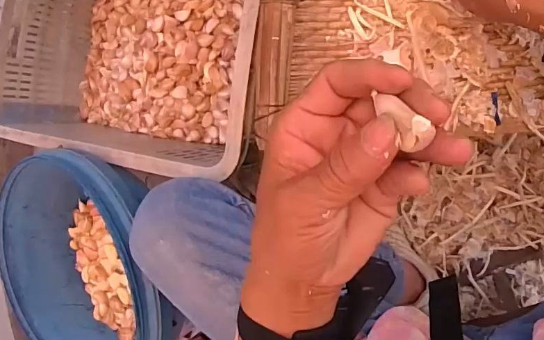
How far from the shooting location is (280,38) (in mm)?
367

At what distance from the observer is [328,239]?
0.615ft

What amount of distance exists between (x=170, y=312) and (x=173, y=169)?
16.8cm

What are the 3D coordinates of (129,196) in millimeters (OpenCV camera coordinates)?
(-169, 32, 479)

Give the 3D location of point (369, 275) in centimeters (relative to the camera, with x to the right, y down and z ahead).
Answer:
(5.9, 6.8, 26.1)

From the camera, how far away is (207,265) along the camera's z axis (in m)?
0.382

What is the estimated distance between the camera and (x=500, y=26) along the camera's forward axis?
331 millimetres

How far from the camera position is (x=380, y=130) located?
0.163 m

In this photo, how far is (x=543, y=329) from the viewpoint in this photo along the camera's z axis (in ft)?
0.909

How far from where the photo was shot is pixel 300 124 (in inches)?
7.79

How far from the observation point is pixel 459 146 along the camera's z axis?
0.150 metres

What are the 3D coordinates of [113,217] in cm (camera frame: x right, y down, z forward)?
(-18.2, 5.4, 45.6)

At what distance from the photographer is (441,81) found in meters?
0.347
